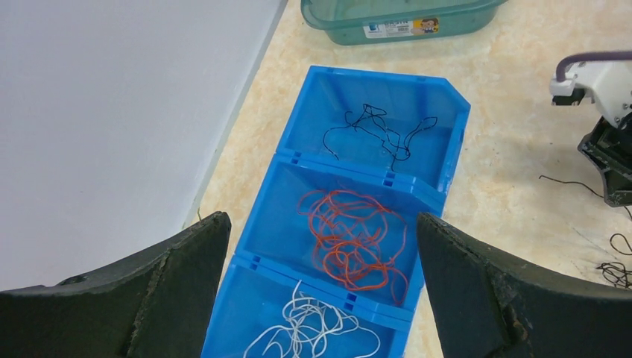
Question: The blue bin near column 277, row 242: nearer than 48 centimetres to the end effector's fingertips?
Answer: yes

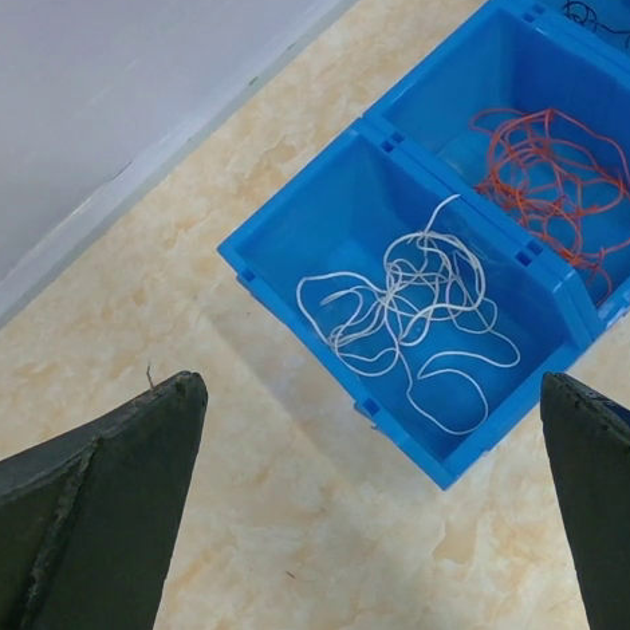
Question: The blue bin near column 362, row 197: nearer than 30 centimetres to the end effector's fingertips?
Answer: no

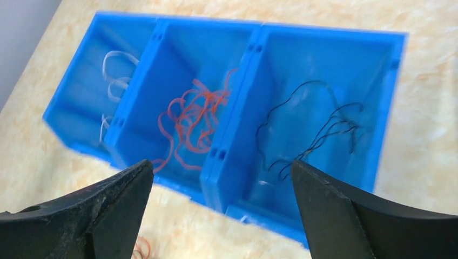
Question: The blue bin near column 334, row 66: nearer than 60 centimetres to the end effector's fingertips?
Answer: yes

